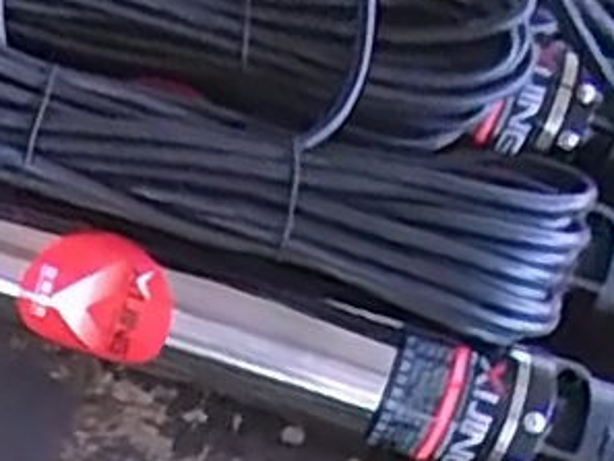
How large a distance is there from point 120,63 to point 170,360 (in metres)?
0.130

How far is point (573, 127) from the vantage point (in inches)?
23.93

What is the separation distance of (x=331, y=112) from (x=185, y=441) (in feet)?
0.516

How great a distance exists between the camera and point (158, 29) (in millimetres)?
534

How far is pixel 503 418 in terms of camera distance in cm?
53.0

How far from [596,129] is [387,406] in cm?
17.2

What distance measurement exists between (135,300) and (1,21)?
5.16 inches

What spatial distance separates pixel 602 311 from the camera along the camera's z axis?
584 millimetres

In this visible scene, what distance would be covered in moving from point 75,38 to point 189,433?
0.593 feet

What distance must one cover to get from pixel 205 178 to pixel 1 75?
0.092 metres

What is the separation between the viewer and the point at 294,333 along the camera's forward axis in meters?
0.533

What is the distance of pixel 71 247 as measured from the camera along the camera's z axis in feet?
1.699

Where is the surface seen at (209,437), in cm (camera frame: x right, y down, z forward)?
(-4.3, 9.2, 55.2)

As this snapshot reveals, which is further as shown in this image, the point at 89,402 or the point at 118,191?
the point at 89,402

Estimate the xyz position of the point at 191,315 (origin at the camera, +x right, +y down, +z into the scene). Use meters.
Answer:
(-0.049, 0.036, 0.528)

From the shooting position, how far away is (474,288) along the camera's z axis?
0.506 meters

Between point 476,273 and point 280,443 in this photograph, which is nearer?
point 476,273

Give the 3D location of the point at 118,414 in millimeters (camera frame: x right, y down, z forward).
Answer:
(-84, 83, 551)

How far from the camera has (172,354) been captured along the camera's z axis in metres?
0.530

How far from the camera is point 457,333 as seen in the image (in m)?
0.525

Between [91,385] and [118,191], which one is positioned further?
[91,385]
